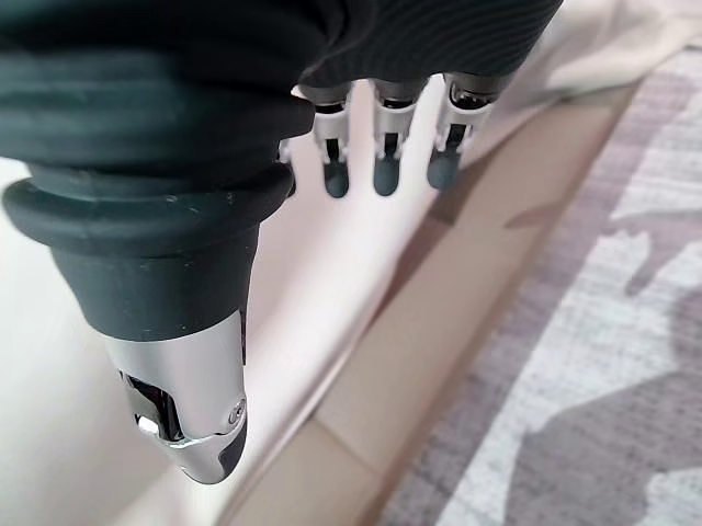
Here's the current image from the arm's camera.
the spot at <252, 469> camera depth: 11 inches
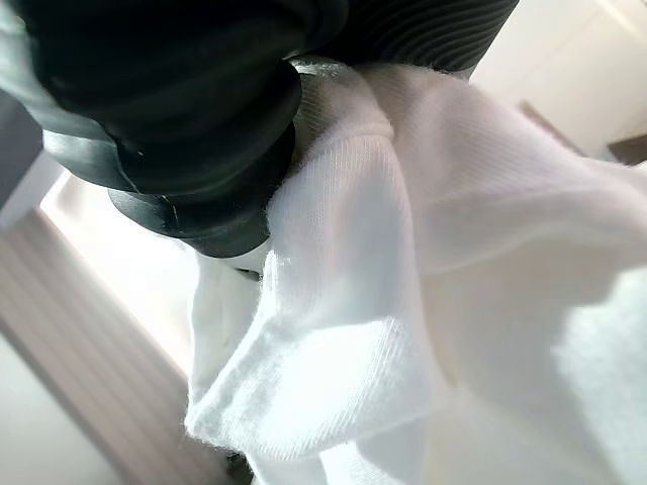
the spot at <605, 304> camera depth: 3 inches
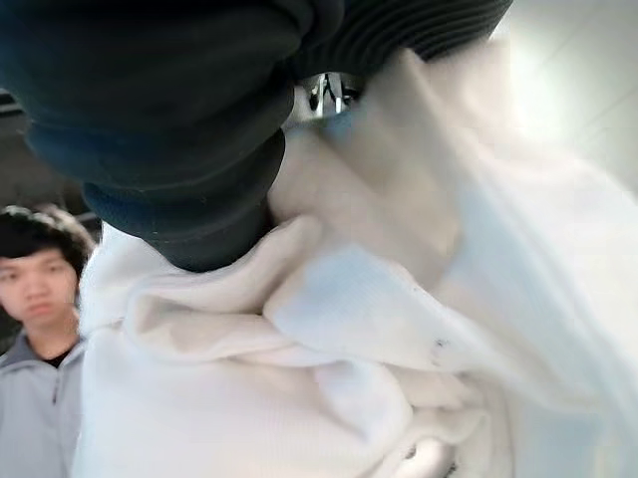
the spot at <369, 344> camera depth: 3 inches
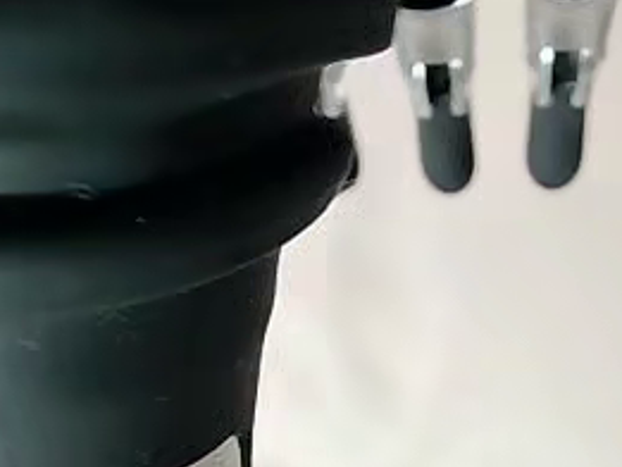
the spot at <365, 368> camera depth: 14 inches
